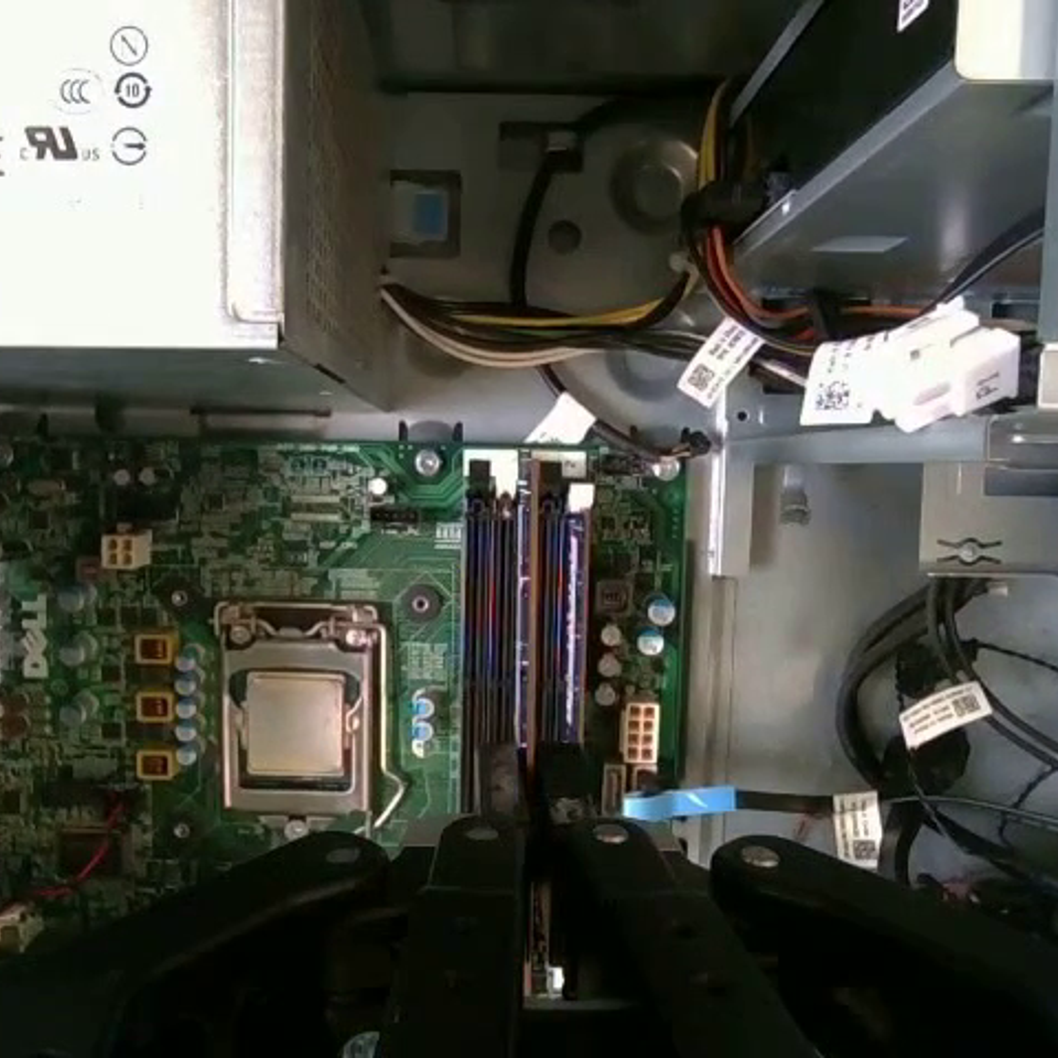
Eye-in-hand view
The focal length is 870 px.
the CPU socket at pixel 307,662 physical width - 5 centimetres.
